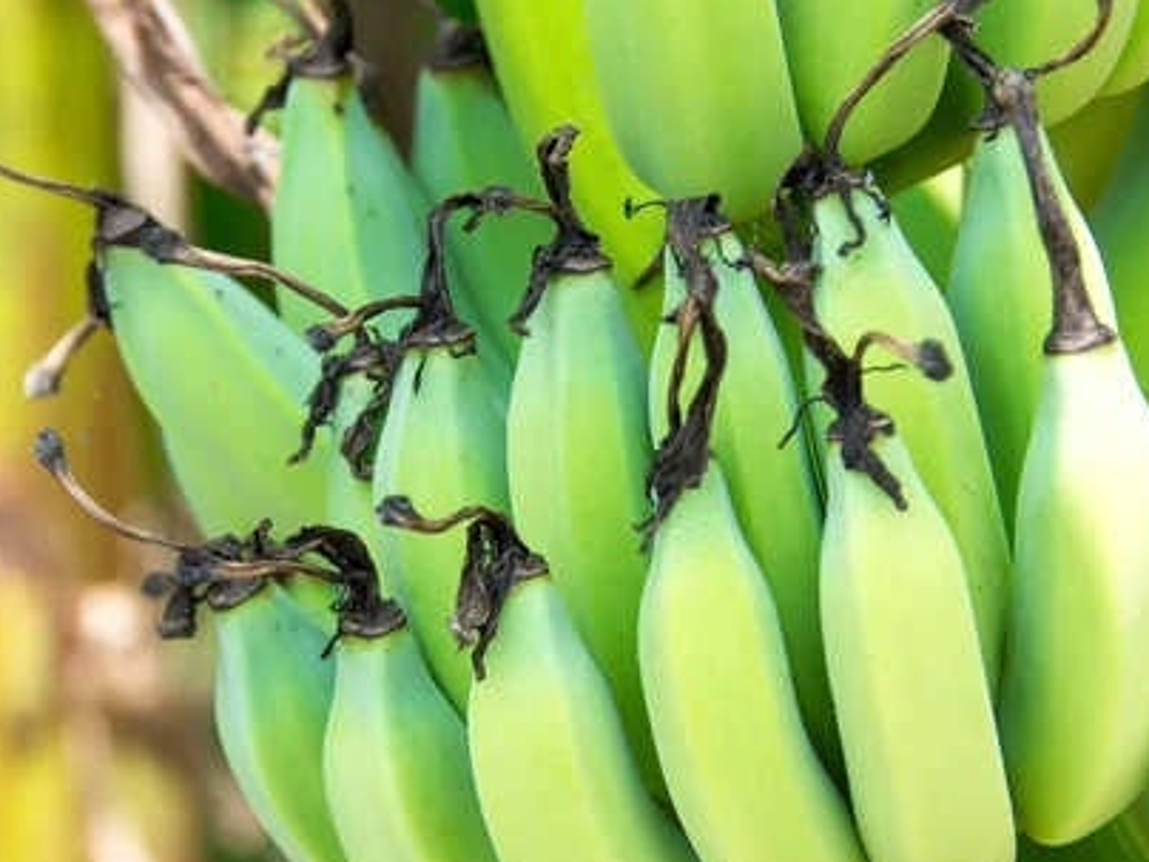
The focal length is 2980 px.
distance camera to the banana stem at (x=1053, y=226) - 59.5 cm
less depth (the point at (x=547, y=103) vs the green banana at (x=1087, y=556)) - The green banana at (x=1087, y=556)
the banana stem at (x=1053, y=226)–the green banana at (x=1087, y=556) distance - 6.7 cm
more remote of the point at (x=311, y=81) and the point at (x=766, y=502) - The point at (x=311, y=81)
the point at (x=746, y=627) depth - 59.6 cm
